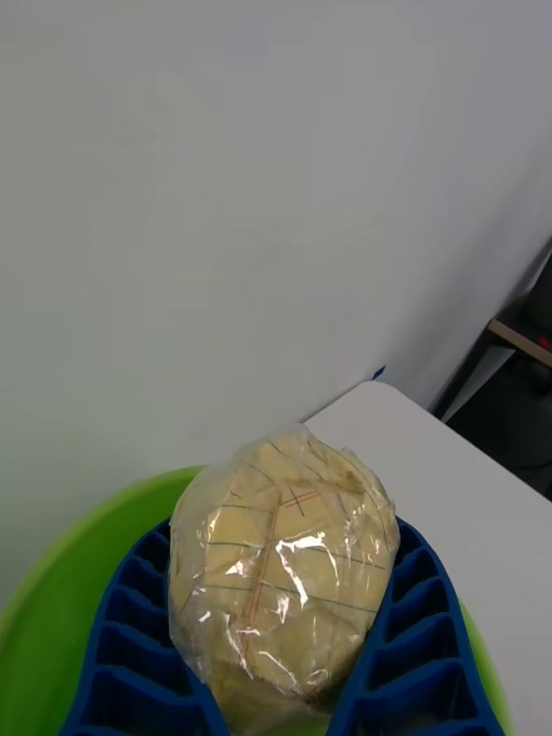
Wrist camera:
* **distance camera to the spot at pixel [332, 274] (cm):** 41
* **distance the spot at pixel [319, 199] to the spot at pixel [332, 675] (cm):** 30
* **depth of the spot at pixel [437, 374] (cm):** 102
